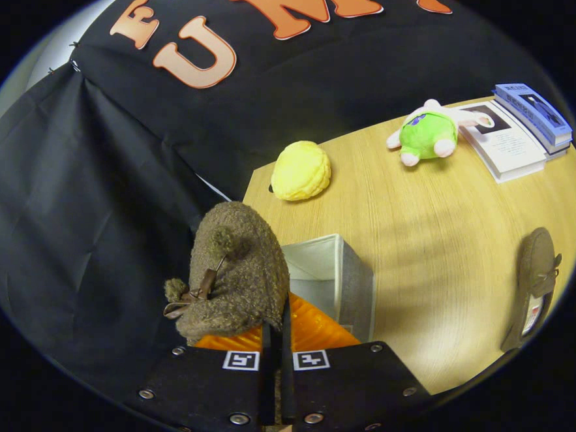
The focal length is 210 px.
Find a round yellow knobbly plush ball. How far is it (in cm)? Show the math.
Location: (301, 171)
Edge pixels: (272, 171), (331, 171)
Size in the image = 331 - 272 = 59 px
True size ≈ 14.7 cm
Depth = focal length * true size / size in the image = 210 * 14.7 / 59 = 52.3 cm
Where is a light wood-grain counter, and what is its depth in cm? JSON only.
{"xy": [441, 236], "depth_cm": 28.9}
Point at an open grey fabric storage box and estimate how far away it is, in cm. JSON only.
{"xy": [340, 278], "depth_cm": 19.2}
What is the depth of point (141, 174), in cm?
81.0
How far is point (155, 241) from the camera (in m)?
0.801
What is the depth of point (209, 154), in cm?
94.9
